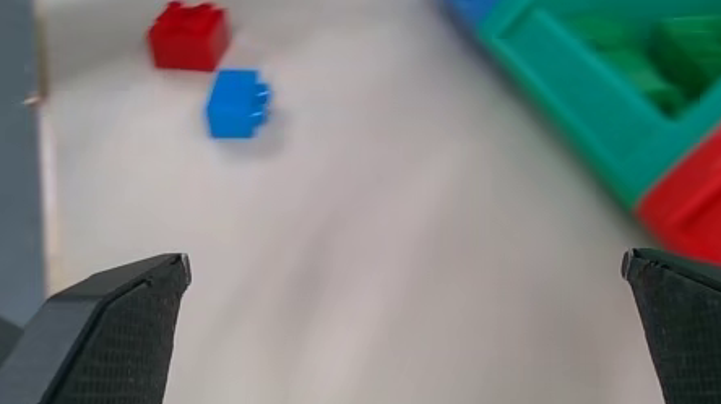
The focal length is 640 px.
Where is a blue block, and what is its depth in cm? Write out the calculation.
Location: (237, 103)
Endpoints: (238, 70), (238, 137)
Apparent size = 137 - 70 = 67 px
True size: about 2.9 cm
Depth = focal length * true size / apparent size = 640 * 2.9 / 67 = 27.7 cm
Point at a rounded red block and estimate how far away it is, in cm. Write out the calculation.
Location: (187, 38)
Endpoints: (148, 34), (229, 38)
Apparent size = sqrt((229 - 148)^2 + (38 - 34)^2) = 81 px
True size: about 3.7 cm
Depth = focal length * true size / apparent size = 640 * 3.7 / 81 = 29.2 cm
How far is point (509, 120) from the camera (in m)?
0.286
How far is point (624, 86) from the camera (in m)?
0.229
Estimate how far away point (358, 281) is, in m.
0.226
